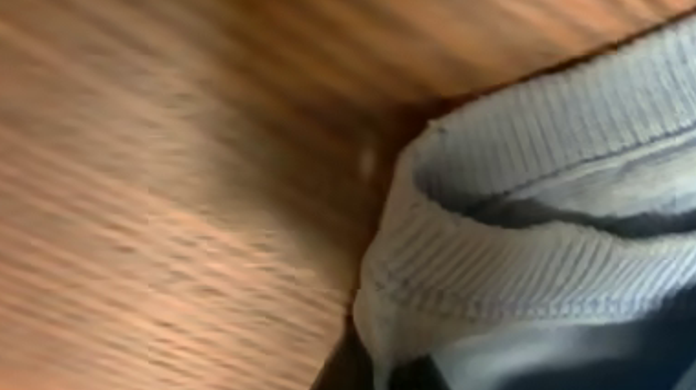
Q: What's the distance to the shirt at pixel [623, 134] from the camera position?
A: 0.070 metres
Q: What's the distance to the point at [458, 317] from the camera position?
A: 0.087 metres
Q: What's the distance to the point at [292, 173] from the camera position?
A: 0.078 metres
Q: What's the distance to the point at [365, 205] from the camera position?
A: 0.080 metres
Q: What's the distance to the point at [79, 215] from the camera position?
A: 0.085 metres
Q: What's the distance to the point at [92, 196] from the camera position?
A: 0.083 metres
